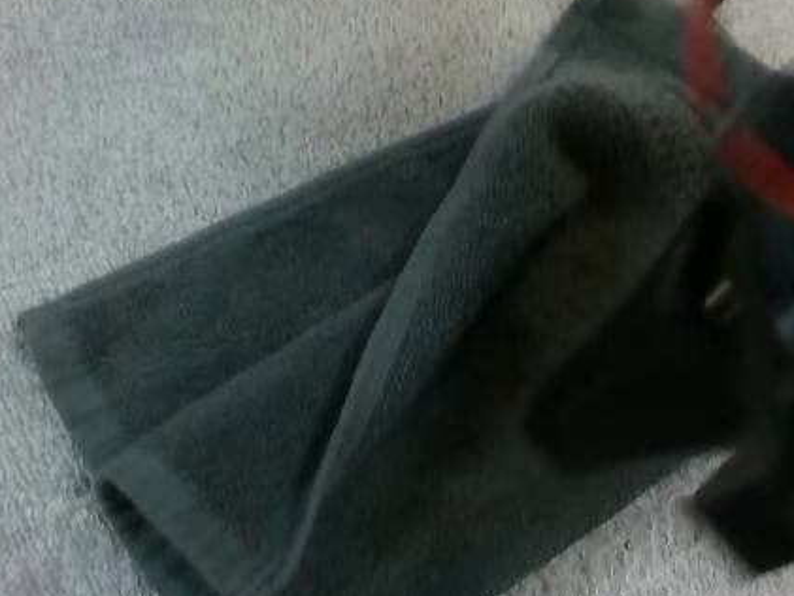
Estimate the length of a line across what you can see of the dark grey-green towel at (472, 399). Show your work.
Actual size ≈ 13.1 cm
Opposite edges: (341, 172), (560, 551)
Size in the image = √((560 - 341)² + (551 - 172)²) = 438 px
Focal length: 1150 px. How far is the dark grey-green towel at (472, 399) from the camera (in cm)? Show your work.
Depth = focal length × actual size / size in the image = 1150 × 13.1 / 438 = 34.4 cm
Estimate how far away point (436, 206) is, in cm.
35.4
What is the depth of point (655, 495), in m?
0.352
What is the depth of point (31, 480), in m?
0.299
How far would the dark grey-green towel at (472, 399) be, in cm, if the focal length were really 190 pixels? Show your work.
Depth = focal length × actual size / size in the image = 190 × 13.1 / 438 = 5.7 cm
